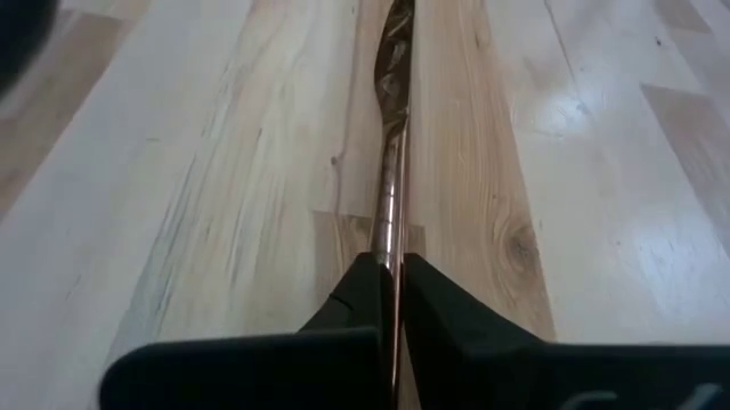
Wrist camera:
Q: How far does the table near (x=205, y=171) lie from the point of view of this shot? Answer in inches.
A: 4.0 in
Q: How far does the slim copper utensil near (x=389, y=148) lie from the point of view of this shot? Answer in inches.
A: 4.6 in
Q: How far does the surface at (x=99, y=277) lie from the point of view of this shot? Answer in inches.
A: 3.5 in
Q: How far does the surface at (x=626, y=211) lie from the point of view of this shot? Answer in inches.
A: 5.1 in
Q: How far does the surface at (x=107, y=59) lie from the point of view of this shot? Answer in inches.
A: 4.6 in
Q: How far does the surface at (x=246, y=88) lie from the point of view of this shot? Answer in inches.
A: 4.6 in
